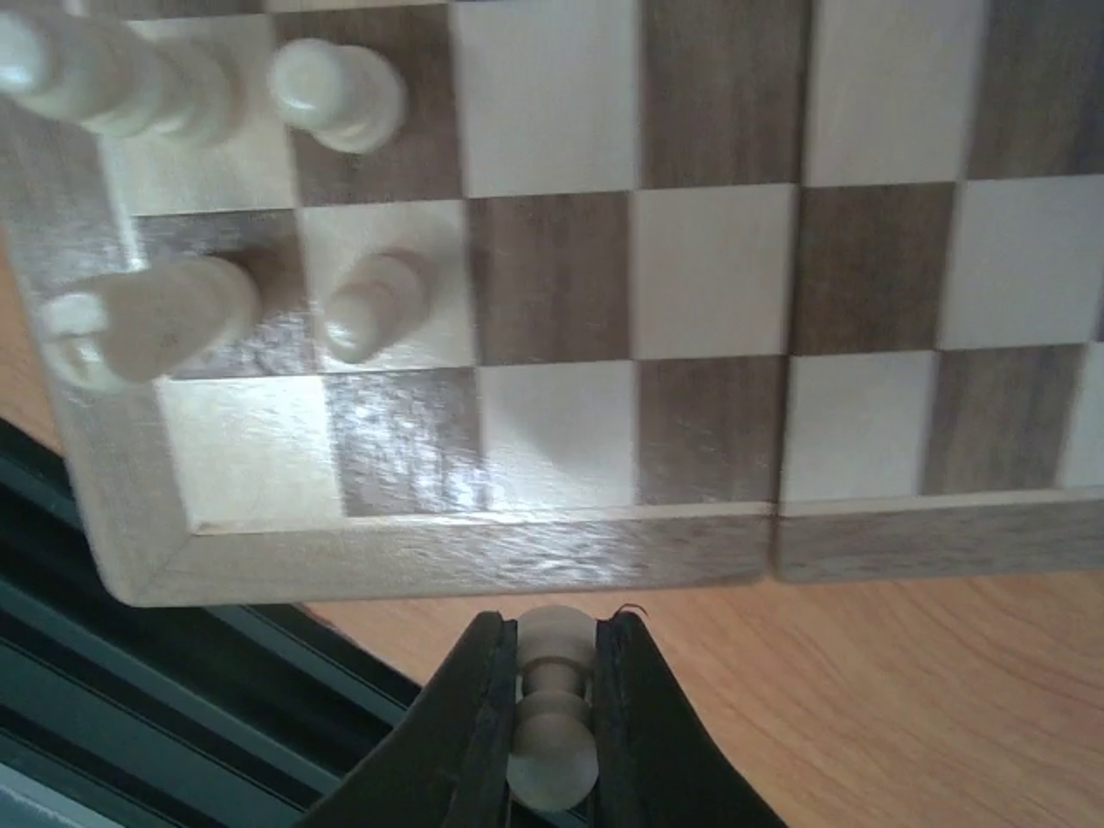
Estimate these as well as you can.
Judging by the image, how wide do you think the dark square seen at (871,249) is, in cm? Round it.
3cm

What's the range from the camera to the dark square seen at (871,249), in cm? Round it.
12cm

